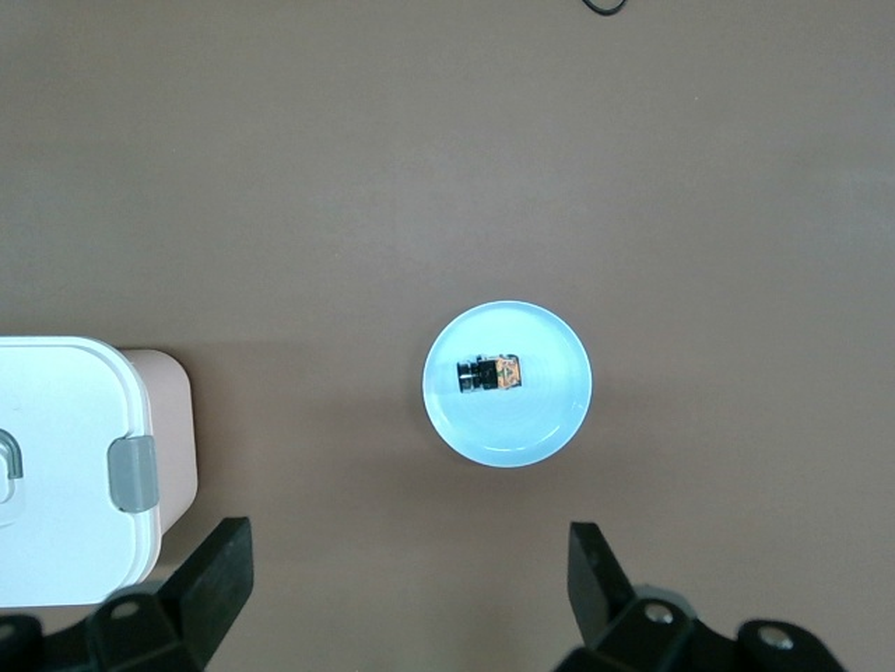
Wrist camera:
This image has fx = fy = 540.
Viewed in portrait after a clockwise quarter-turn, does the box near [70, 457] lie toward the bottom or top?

Top

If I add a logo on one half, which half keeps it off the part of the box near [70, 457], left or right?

Right

